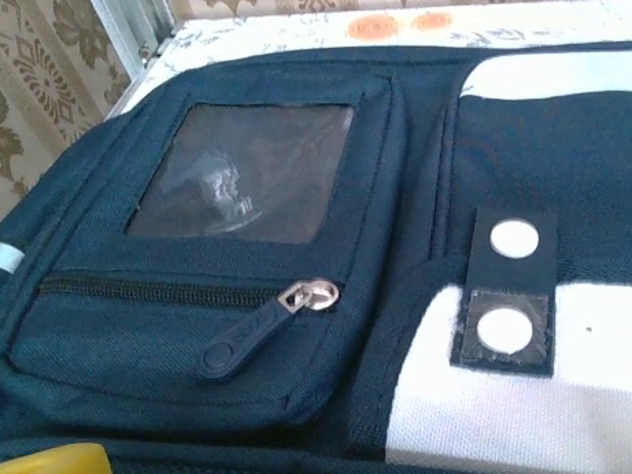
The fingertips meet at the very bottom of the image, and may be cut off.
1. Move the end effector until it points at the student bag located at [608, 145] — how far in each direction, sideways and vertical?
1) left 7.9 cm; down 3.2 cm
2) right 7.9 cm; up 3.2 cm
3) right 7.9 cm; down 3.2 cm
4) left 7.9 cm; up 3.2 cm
2
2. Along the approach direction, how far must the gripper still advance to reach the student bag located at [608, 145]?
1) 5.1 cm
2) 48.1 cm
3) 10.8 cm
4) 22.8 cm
3
